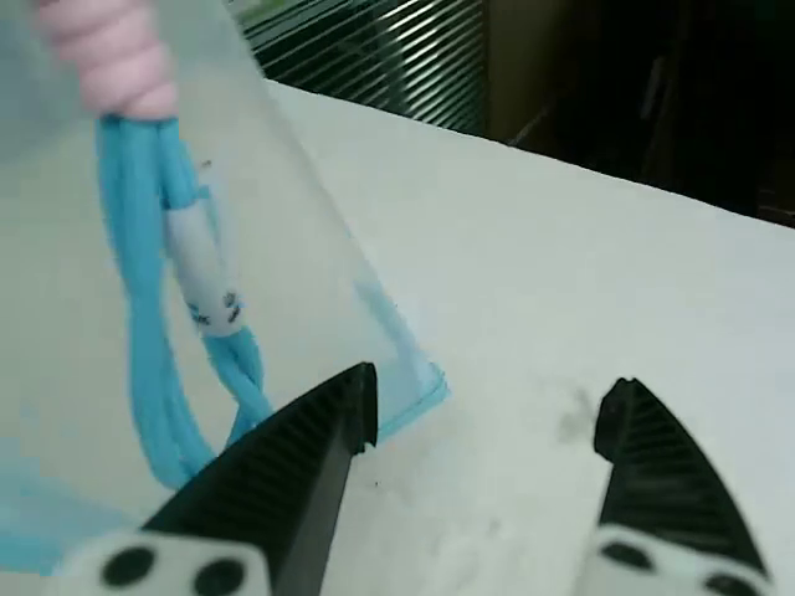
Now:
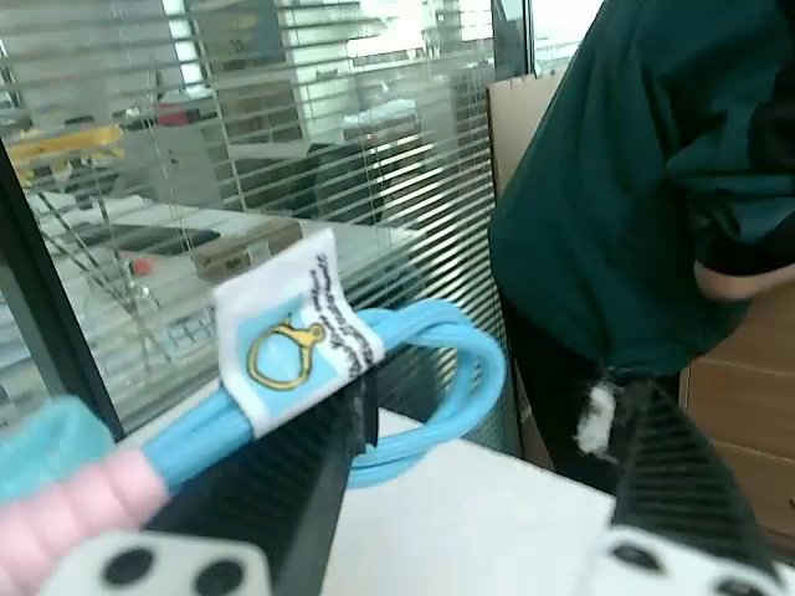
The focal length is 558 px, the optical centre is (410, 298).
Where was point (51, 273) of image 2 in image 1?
out of view
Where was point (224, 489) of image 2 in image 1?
on the gripper
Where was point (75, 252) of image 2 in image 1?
out of view
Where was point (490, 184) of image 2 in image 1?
out of view
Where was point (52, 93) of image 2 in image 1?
out of view
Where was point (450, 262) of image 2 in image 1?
out of view
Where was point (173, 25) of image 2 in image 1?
out of view
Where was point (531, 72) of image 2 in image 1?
out of view
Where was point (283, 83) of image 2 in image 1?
out of view
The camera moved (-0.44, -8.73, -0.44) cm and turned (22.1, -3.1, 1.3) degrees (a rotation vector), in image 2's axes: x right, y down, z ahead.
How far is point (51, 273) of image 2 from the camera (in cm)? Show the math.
Same point in image 1: out of view, so can't triangulate
Estimated depth ≈ 53.6 cm
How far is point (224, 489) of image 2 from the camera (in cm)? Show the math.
Same point in image 1: it moves with the camera, so can't triangulate
Estimated depth ≈ 8.6 cm
